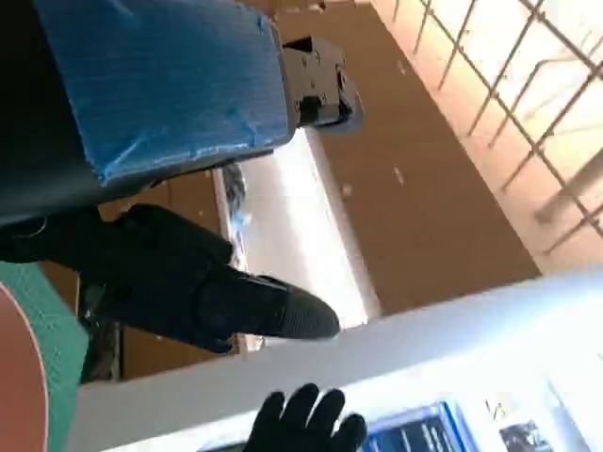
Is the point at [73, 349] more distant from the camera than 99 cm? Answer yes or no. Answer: no
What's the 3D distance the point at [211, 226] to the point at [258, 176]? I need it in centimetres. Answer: Roughly 69.1 cm.
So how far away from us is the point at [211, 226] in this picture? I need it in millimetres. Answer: Approximately 1969 mm.
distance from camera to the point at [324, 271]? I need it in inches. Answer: 86.4 in or so.
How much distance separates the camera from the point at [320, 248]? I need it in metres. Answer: I'd estimate 2.266 m.
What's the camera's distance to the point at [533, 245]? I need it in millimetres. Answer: Depth: 2184 mm.
